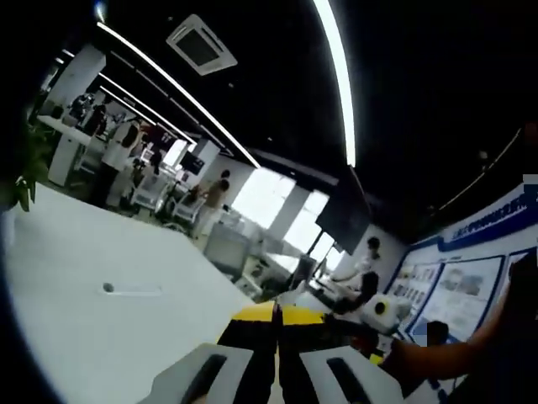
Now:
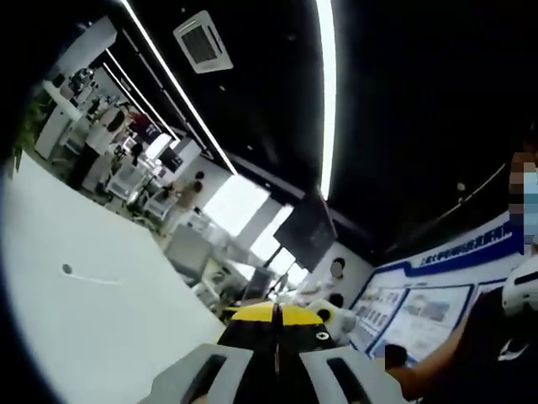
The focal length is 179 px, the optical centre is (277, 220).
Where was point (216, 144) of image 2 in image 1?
[235, 141]
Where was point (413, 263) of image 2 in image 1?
[445, 237]
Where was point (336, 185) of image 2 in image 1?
[362, 165]
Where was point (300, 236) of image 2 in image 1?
[340, 219]
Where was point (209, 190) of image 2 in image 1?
[235, 187]
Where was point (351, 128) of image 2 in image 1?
[368, 106]
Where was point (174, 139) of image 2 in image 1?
[190, 143]
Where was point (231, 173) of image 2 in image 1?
[254, 167]
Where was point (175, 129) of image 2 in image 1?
[189, 133]
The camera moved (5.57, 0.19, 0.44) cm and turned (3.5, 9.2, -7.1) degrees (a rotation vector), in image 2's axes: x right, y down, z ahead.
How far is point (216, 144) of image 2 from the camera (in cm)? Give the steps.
In image 1: (235, 141)
Lens distortion: too large to triangulate
Depth: about 423.2 cm
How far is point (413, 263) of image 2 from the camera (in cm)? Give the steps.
In image 1: (445, 237)
Lens distortion: too large to triangulate
Depth: about 220.5 cm
